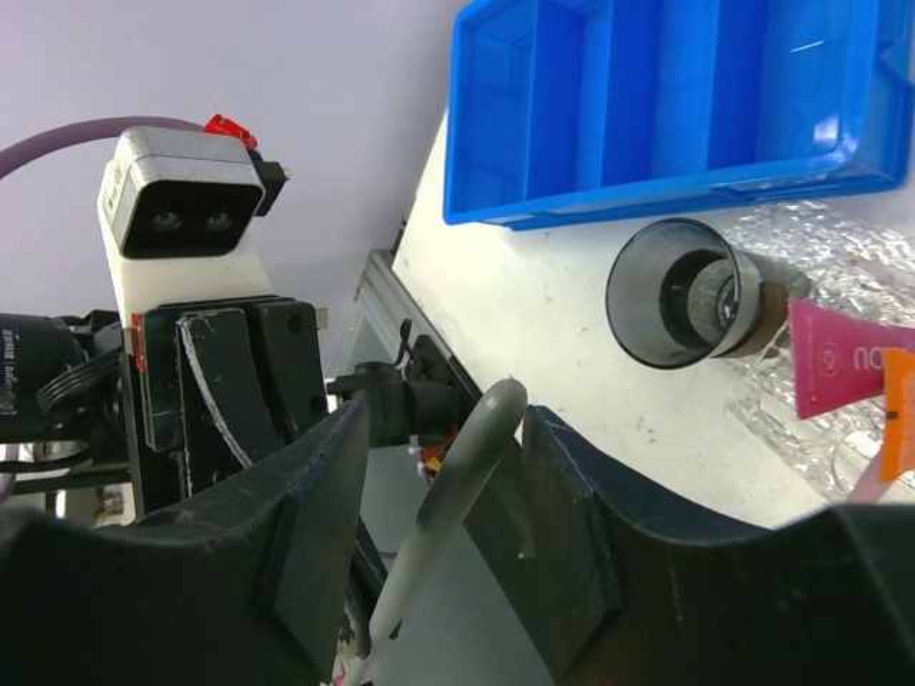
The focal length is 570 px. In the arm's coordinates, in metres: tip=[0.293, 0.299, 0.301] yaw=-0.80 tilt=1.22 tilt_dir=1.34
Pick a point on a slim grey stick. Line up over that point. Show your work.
Slim grey stick: pixel (475, 453)
Spot straight below the gripper: (877, 391)
Gap right in the picture ≈ 0.028 m (measured in the arm's xy plane; from this camera angle, the point appears left of the landing spot)
Gap up in the picture ≈ -0.007 m
Picture right, in the arm's axes = (cos(yaw), sin(yaw)) = (cos(-0.80), sin(-0.80)) = (0.697, -0.717)
Picture up, in the arm's axes = (-sin(yaw), cos(yaw)) = (0.717, 0.697)
Move = gap right * picture right + gap up * picture up = 0.028 * (0.697, -0.717) + (-0.007) * (0.717, 0.697) = (0.014, -0.025) m
Target = tip + move = (0.293, 0.299) + (0.014, -0.025) = (0.307, 0.274) m
Length of the move = sqrt(0.014^2 + (-0.025)^2) = 0.029 m
Already lined up (within 0.02 m)? 0.029 >= 0.02, so no
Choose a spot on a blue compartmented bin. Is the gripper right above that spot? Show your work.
Blue compartmented bin: pixel (732, 135)
Spot straight below the gripper: (877, 391)
Gap right in the picture ≈ -0.061 m
Gap up in the picture ≈ 0.160 m
Picture right, in the arm's axes = (cos(yaw), sin(yaw)) = (cos(-0.80), sin(-0.80)) = (0.697, -0.717)
Picture up, in the arm's axes = (-sin(yaw), cos(yaw)) = (0.717, 0.697)
Move = gap right * picture right + gap up * picture up = -0.061 * (0.697, -0.717) + 0.160 * (0.717, 0.697) = (0.072, 0.155) m
Target = tip + move = (0.293, 0.299) + (0.072, 0.155) = (0.365, 0.454) m
Length of the move = sqrt(0.072^2 + 0.155^2) = 0.171 m
Lined up (within 0.02 m)? 0.171 >= 0.02, so no
